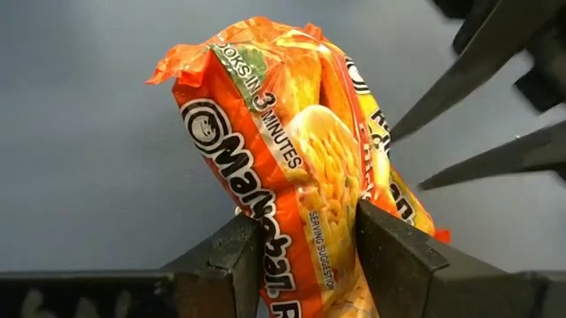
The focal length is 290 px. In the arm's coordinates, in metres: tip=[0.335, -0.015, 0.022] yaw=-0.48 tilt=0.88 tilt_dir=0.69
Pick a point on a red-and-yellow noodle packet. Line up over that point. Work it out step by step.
Red-and-yellow noodle packet: at (281, 116)
Going straight down, the gripper lands at: (312, 211)
Offset right in the picture ≈ -0.026 m
Offset up in the picture ≈ 0.017 m
Picture right, in the arm's axes = (cos(yaw), sin(yaw)) = (cos(-0.48), sin(-0.48)) = (0.887, -0.462)
Picture up, in the arm's axes = (-sin(yaw), cos(yaw)) = (0.462, 0.887)
Move = offset right · picture right + offset up · picture up = -0.026 · (0.887, -0.462) + 0.017 · (0.462, 0.887) = (-0.015, 0.027) m
Goal = tip + move = (0.335, -0.015) + (-0.015, 0.027) = (0.320, 0.012) m
Length of the move = √((-0.015)² + 0.027²) = 0.031 m
Lined up already (within 0.02 m)? 0.031 ≥ 0.02, so no
